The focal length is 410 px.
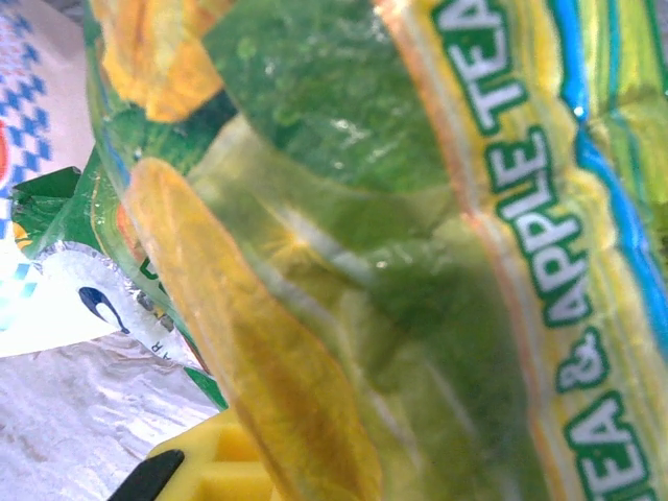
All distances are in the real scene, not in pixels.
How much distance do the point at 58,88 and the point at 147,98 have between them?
0.310 meters

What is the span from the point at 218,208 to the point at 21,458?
44.3cm

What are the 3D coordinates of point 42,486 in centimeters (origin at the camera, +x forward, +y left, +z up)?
(35.3, 25.6, -20.6)

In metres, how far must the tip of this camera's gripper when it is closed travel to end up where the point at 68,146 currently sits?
0.302

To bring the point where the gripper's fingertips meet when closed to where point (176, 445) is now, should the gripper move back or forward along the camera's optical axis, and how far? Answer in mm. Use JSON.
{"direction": "back", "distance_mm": 28}

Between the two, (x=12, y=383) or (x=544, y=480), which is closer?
(x=544, y=480)

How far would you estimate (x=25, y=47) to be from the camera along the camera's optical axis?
0.270 meters

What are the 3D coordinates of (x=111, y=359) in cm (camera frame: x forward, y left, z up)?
(35.5, 19.7, -9.5)

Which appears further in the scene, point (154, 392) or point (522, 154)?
point (154, 392)

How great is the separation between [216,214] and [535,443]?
5.2 centimetres

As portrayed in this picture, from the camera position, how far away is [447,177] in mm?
53

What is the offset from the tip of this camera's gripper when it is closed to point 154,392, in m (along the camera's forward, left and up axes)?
(0.250, 0.154, -0.085)

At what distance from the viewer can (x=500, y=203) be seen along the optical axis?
0.053 metres

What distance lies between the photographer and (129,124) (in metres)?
0.065

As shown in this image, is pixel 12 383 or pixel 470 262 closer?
pixel 470 262

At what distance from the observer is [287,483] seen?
59 millimetres

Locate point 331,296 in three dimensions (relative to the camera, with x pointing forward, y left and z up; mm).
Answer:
(54, 1, -6)

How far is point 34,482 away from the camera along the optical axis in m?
0.355

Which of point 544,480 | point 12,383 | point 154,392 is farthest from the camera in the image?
point 12,383

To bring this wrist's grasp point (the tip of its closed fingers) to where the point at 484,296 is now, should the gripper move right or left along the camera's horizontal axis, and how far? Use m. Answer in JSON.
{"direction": "right", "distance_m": 0.018}

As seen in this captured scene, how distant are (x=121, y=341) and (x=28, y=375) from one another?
10.0cm

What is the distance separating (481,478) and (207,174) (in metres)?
0.055

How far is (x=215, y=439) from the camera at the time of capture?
0.066 metres

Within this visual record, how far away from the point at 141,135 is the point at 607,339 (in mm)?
73

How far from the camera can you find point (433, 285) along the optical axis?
0.052 metres

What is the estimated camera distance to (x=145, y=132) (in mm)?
64

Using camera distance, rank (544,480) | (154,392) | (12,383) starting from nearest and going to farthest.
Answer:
(544,480)
(154,392)
(12,383)
